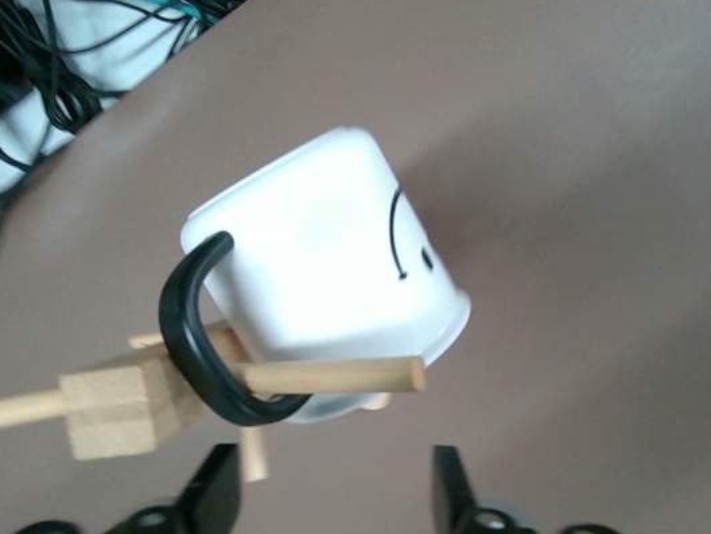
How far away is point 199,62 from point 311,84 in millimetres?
107

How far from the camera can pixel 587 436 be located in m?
0.460

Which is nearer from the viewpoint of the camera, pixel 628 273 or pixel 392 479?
pixel 628 273

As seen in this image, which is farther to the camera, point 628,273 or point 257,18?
point 257,18

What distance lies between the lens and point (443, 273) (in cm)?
20.9

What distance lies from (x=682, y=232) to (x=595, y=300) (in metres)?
0.093

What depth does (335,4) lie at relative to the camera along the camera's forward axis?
47.7 centimetres

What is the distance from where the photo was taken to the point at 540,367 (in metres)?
0.463

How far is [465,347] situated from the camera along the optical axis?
1.545 ft

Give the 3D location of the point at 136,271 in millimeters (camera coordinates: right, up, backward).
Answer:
(-211, -5, -506)

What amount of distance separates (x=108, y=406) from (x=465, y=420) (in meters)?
0.378

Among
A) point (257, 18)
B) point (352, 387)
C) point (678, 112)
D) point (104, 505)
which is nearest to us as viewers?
point (352, 387)

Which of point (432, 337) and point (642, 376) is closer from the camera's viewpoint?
point (432, 337)

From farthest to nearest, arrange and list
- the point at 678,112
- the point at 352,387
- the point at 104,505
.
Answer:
the point at 104,505, the point at 678,112, the point at 352,387

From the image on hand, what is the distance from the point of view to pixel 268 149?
19.18 inches

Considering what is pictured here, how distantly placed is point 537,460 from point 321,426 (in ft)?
0.666

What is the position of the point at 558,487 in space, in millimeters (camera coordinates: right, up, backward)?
(186, -202, -464)

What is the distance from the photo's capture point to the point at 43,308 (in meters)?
0.519

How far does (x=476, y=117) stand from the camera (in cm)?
46.4

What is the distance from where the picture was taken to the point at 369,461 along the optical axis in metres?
0.484

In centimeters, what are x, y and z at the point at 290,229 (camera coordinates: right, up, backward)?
(-2.5, 1.4, -19.9)

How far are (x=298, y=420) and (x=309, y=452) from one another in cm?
32.1

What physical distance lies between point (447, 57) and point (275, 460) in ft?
1.326
